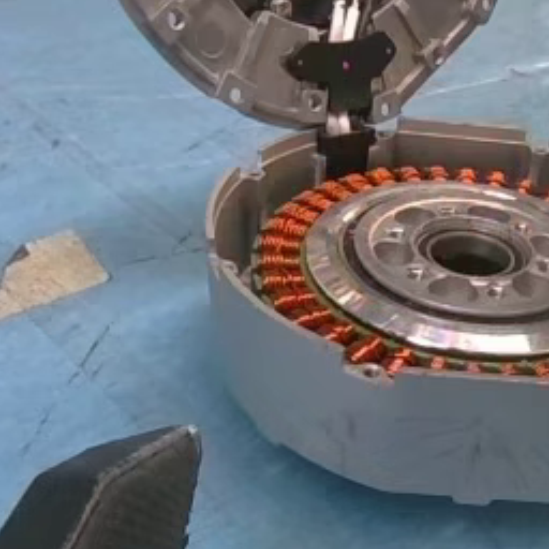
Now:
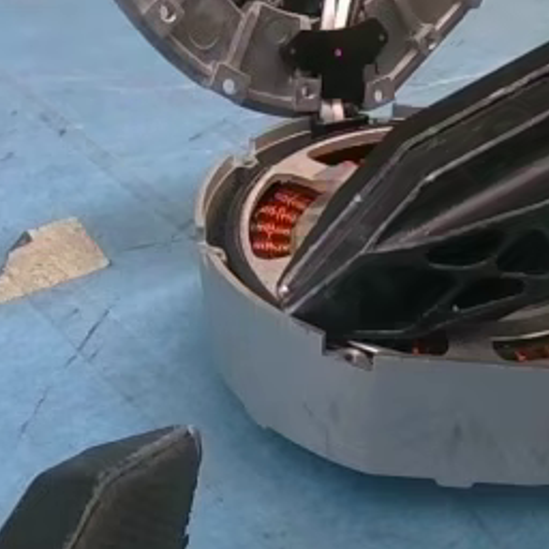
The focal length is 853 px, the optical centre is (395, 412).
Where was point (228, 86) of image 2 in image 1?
[235, 96]
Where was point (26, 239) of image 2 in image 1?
[23, 252]
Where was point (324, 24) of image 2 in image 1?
[333, 36]
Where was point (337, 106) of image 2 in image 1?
[343, 118]
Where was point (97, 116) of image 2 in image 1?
[92, 126]
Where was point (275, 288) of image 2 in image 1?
moved
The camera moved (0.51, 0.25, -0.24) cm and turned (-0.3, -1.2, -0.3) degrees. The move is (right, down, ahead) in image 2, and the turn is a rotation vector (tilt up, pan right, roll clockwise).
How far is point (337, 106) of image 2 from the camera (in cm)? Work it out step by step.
In image 1: (343, 118)
Lens distortion: small
Corrected for the turn = (343, 118) rotated by (0.3, 1.2, 0.3) degrees = (362, 113)
Parallax in x = 362 - 337 = 25 px
Pixels from centre = 362 - 395 = -33 px
Depth = (focal length × move right - pixels from centre × move ahead) / parallax = (853 × 0.51 - (-33) × (-0.24)) / 25 = (435.03 - 7.92) / 25 = 427.11 / 25 = 17.1 cm
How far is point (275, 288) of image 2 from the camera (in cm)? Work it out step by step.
In image 1: it moved, so can't triangulate
Estimated depth ≈ 13.2 cm
